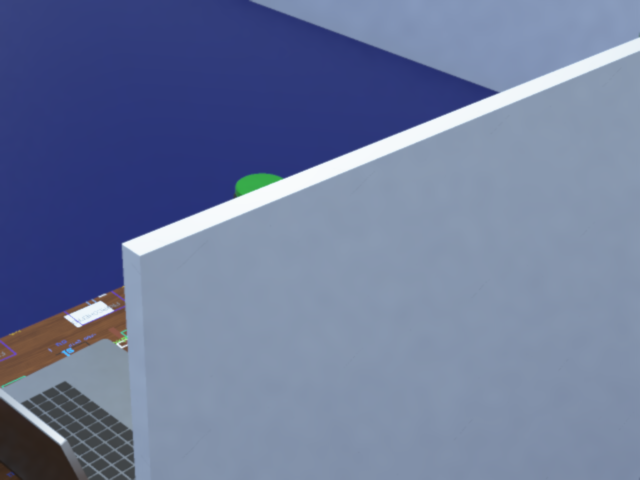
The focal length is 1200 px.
Input: distance camera the spot at pixel (252, 160)
Output: Approximately 12.7 ft.
Input: What's the range from the camera to the spot at pixel (187, 191)?
Output: That's 12.0 ft.
Input: Which is more close to camera, the spot at pixel (513, 154) or the spot at pixel (26, 394)?
Output: The spot at pixel (513, 154) sits closer.
